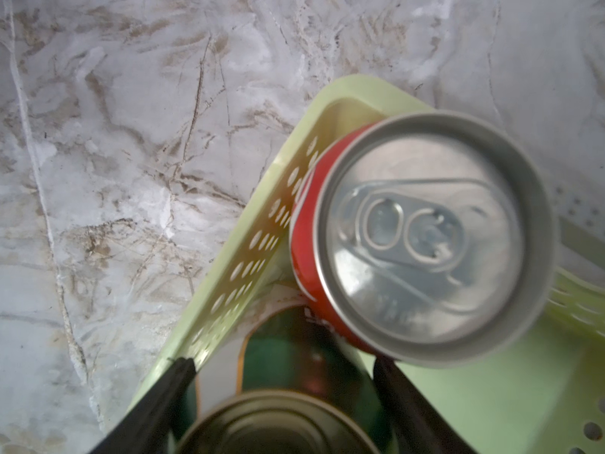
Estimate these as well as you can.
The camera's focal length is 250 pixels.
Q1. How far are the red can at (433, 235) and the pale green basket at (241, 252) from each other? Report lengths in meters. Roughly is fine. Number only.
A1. 0.07

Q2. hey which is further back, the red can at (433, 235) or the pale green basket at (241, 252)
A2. pale green basket

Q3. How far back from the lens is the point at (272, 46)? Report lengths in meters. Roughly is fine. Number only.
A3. 0.18

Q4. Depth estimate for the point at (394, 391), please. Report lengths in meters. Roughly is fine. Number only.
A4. 0.07

